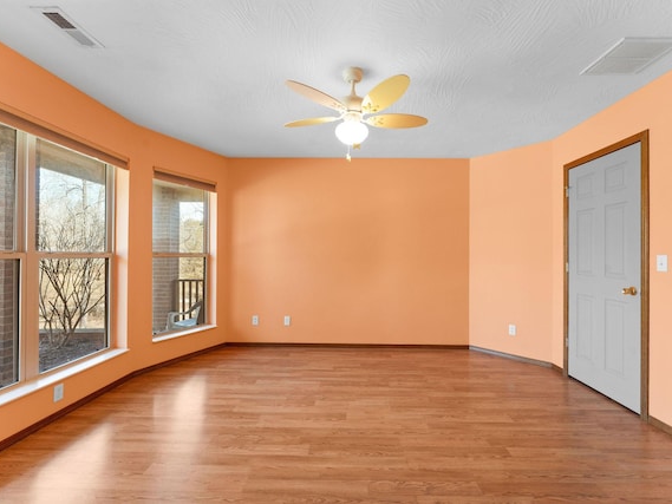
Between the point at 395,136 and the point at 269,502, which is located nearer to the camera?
the point at 269,502

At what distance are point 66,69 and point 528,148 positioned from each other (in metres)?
4.37

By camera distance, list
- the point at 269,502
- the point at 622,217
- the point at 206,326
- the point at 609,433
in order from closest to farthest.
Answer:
the point at 269,502, the point at 609,433, the point at 622,217, the point at 206,326

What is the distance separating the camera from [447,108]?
3.08m

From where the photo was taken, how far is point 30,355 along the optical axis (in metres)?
2.66

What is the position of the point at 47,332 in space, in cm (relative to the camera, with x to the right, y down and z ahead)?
(-220, 61, 287)

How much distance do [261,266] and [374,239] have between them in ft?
5.08

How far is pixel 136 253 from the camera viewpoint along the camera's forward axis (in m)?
3.70

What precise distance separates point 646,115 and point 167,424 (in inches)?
166

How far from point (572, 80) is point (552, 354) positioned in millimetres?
2777

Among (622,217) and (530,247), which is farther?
(530,247)

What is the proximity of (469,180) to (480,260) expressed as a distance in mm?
1061

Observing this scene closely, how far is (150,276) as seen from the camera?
3.89 meters

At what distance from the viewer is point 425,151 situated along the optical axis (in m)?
4.38

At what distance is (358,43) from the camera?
2168mm

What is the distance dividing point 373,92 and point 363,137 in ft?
1.01

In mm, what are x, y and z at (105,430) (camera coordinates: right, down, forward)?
(-1590, 1236, 2578)

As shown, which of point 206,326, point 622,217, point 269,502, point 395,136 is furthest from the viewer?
point 206,326

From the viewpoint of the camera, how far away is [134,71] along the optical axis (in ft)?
8.56

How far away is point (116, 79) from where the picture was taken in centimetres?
274

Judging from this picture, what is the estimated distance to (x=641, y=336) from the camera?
8.70 feet

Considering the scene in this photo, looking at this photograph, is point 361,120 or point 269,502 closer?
point 269,502

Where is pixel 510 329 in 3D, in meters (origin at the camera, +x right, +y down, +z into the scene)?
(2.09, 0.93, 4.24)
